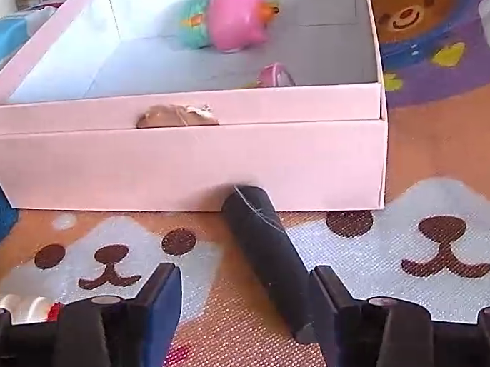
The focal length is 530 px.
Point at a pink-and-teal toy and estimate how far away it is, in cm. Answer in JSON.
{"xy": [232, 18], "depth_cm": 36.0}
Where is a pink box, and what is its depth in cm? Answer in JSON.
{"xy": [61, 143], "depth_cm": 24.2}
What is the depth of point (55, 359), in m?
0.07
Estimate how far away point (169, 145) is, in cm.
23.4
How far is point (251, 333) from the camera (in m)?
0.20
